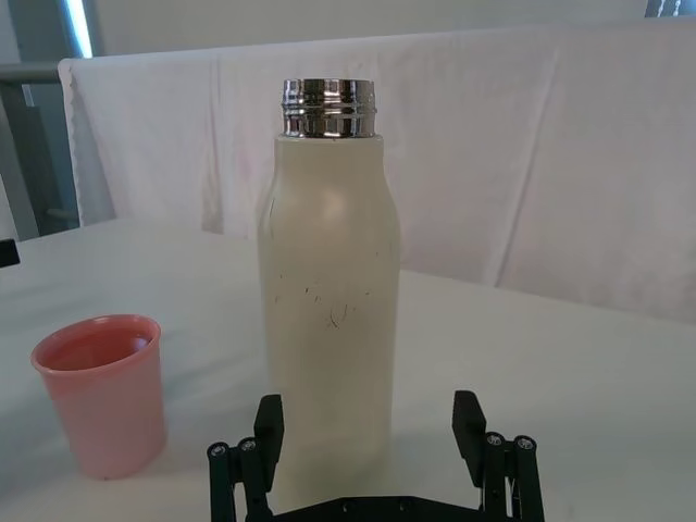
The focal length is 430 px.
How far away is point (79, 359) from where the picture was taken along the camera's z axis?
279mm

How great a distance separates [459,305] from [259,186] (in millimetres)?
440

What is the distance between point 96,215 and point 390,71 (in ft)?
2.562

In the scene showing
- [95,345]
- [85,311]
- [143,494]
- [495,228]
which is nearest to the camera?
[143,494]

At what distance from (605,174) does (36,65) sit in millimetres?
1257

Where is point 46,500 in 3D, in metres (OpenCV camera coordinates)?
(-0.180, 0.138, 0.251)

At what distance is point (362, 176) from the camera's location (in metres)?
0.145

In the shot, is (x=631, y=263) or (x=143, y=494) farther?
(x=631, y=263)

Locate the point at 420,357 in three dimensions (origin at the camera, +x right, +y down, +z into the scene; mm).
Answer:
(65, 84, 401)

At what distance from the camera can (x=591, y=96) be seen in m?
0.491

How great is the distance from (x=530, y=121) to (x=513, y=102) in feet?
0.101

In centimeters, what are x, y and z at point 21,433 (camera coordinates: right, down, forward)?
(-23.6, 11.9, 30.4)

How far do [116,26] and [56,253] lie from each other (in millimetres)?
740

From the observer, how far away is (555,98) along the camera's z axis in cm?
50.9

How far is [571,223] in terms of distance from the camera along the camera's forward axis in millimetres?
540

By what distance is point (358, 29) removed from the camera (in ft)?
2.704

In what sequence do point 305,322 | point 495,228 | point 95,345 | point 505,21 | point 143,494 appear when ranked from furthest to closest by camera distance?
point 505,21, point 495,228, point 95,345, point 143,494, point 305,322

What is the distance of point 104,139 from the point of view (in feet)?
3.055

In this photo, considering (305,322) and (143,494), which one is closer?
(305,322)

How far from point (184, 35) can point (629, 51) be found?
943mm

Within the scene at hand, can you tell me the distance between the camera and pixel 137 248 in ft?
2.375

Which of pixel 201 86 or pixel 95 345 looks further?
pixel 201 86

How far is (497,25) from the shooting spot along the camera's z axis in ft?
2.367
